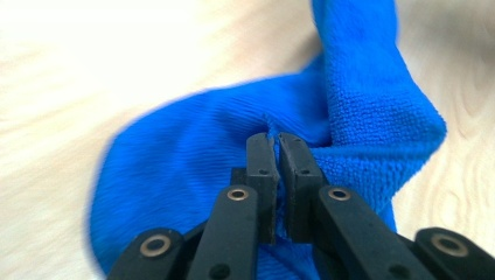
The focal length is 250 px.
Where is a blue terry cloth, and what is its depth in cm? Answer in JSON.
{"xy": [351, 103], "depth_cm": 12.5}
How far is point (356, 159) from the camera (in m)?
0.105
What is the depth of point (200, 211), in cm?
10.2
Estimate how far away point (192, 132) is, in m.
0.130
